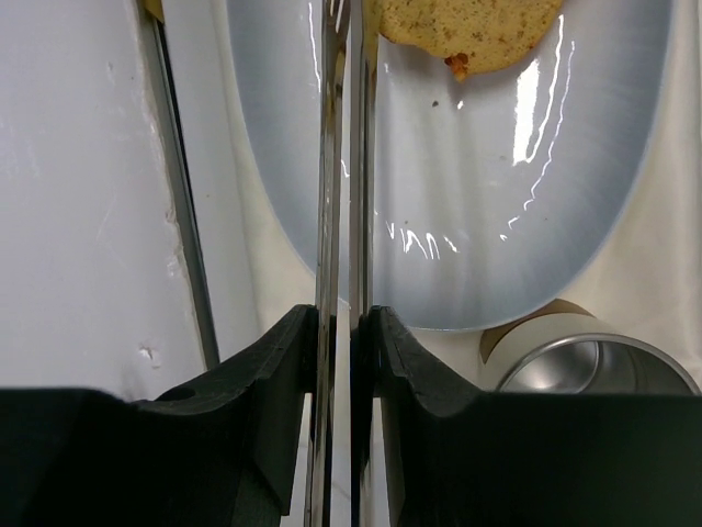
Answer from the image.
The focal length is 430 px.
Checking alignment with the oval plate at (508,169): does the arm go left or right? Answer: right
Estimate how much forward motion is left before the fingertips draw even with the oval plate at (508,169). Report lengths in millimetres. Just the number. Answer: 92
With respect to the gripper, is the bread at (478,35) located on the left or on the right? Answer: right
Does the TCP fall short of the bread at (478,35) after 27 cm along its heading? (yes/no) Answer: no
